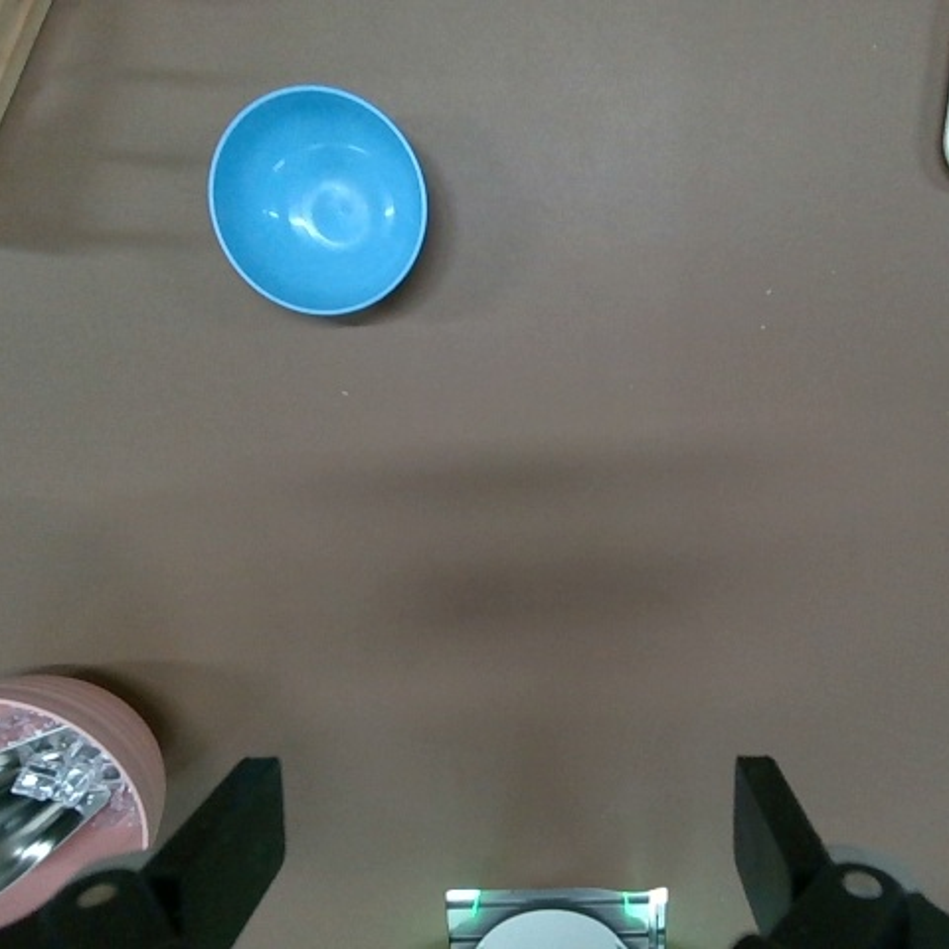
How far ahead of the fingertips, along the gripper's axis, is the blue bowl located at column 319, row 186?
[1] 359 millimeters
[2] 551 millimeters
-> 1
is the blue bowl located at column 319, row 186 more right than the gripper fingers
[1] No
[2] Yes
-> 1
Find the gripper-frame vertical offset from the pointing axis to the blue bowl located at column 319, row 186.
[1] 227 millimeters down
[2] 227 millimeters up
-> 2
